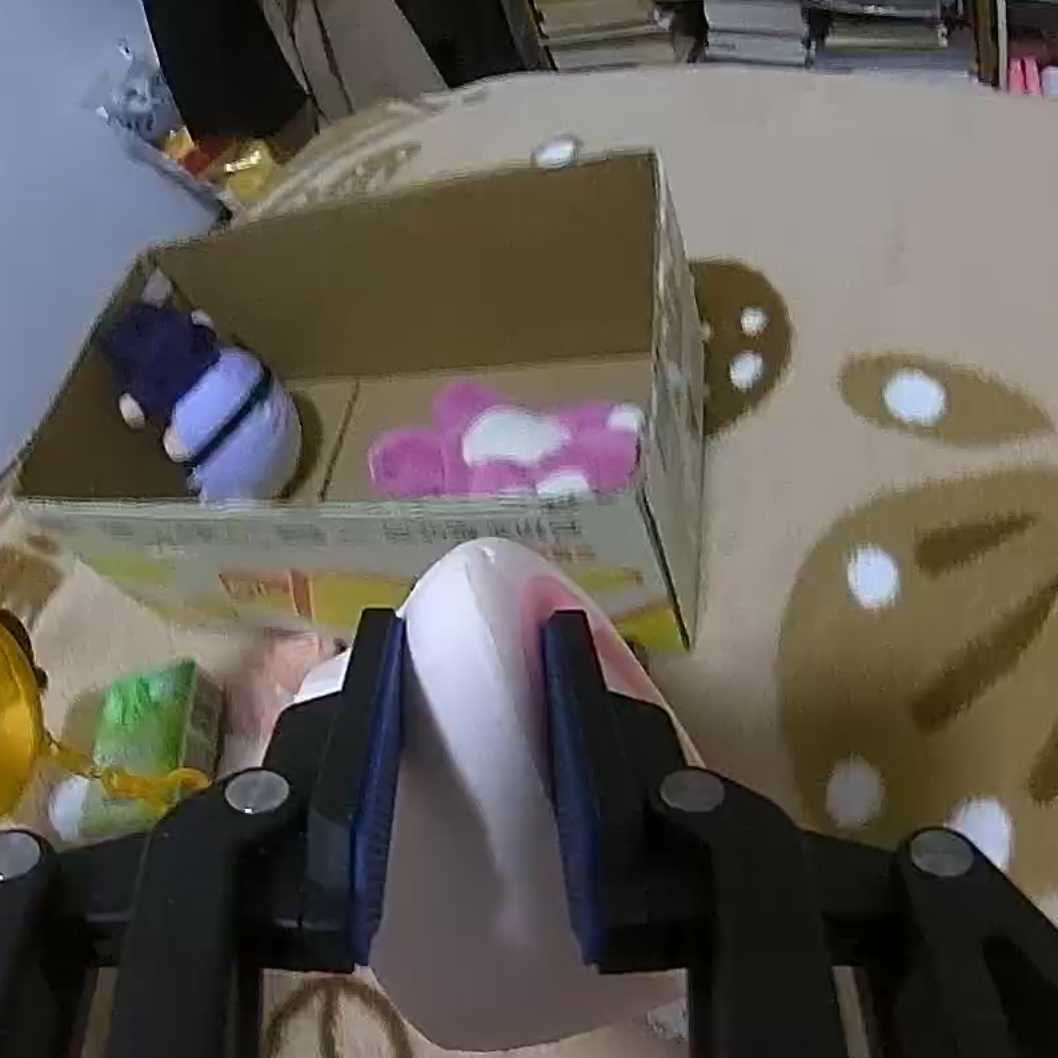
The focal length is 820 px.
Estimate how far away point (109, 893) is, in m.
0.06
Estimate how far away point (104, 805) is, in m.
0.27
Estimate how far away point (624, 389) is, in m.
0.35
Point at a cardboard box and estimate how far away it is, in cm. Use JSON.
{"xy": [529, 283], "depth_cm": 33.5}
